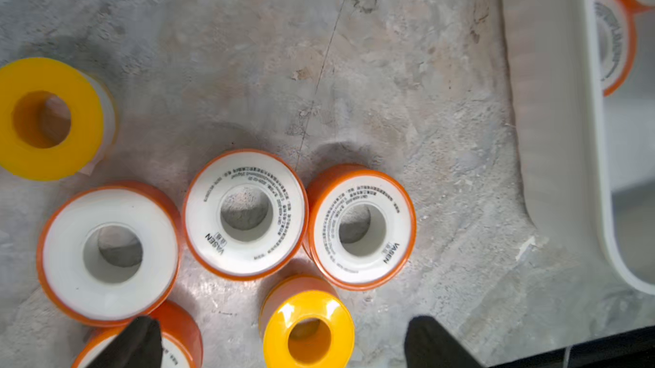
### Which direction and how far sideways to align the fingertips with the yellow spool @ x=326, y=327? Use a full sentence.
Lining my fingers up with the yellow spool @ x=326, y=327 takes a sideways move of 1.1 inches to the right.

### Does pointing the jaws straight at the yellow spool @ x=326, y=327 require an upward or a downward shift in the gripper camera image? Use a full sentence.
As shown by the wrist cam, the gripper reaches the yellow spool @ x=326, y=327 in aim by moving down.

### Looking at this frame, should the TCP go left to align with the white storage box @ x=636, y=161? Reply YES or NO.
NO

### How much lateral travel brings the tool tip in line with the orange-rimmed spool @ x=361, y=263? Use a full sentence.
The arm's lateral step to align the jaws with the orange-rimmed spool @ x=361, y=263 is 2.0 inches to the right.

### How far must I push the gripper forward so the fingertips line up with the orange-rimmed spool @ x=361, y=263? Use a full sentence.
The forward distance from the fingertips along the approach axis to the orange-rimmed spool @ x=361, y=263 is 3.5 inches.

